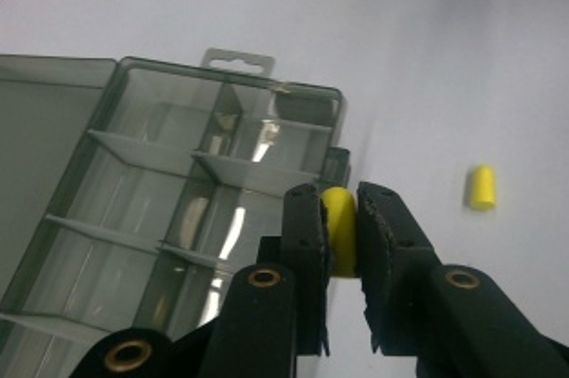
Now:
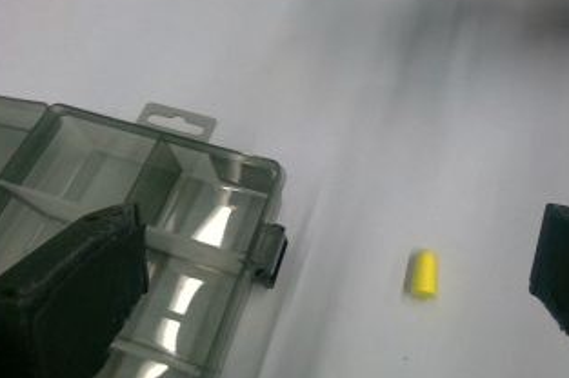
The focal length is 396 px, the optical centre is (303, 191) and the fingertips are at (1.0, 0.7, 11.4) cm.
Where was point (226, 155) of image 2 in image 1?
[288, 89]
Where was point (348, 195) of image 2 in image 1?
[402, 121]
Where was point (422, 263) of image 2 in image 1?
[480, 176]
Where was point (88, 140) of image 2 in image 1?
[153, 92]
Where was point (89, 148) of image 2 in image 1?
[154, 100]
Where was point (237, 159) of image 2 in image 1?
[299, 91]
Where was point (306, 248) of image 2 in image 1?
[367, 172]
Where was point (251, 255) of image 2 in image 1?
[324, 176]
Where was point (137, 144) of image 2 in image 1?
[198, 91]
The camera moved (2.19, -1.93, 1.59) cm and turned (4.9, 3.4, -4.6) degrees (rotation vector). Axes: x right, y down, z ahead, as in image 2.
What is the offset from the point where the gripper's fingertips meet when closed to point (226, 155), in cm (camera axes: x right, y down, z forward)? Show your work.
Match in image 1: (288, 89)
Lens distortion: small
Corrected for the turn = (288, 89) rotated by (-4.9, -3.4, 4.6) degrees = (272, 122)
Shift in x = 272 - 226 = 46 px
Pixels from centre = 272 - 303 = -31 px
Depth = (focal length * move right - pixels from centre * move ahead) / shift = (396 * 2.19 - (-31) * 1.59) / 46 = (867.24 - (-49.29)) / 46 = 916.53 / 46 = 19.9 cm
Right of the camera = (x - centre x) * depth / focal length = (226 - 303) * 19.9 / 396 = -3.9 cm
Down from the camera = (y - centre y) * depth / focal length = (155 - 191) * 19.9 / 396 = -1.8 cm
Offset = (right, down, depth) - fingertips = (-3.9, -1.8, 19.9) - (1.0, 0.7, 11.4) = (-4.9, -2.5, 8.5) cm
Between the fingers? no
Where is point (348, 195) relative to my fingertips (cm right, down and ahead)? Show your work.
Match in image 1: (402, 121)
Lens distortion: small
Corrected for the turn = (402, 121) rotated by (-4.9, -3.4, 4.6) degrees = (380, 163)
Shift in x = 380 - 348 = 32 px
Pixels from centre = 380 - 303 = 77 px
Depth = (focal length * move right - pixels from centre * move ahead) / shift = (396 * 2.19 - 77 * 1.59) / 32 = (867.24 - 122.43) / 32 = 744.81 / 32 = 23.3 cm
Right of the camera = (x - centre x) * depth / focal length = (348 - 303) * 23.3 / 396 = 2.6 cm
Down from the camera = (y - centre y) * depth / focal length = (195 - 191) * 23.3 / 396 = 0.2 cm
Offset = (right, down, depth) - fingertips = (2.6, 0.2, 23.3) - (1.0, 0.7, 11.4) = (1.6, -0.5, 11.9) cm
Between the fingers? no
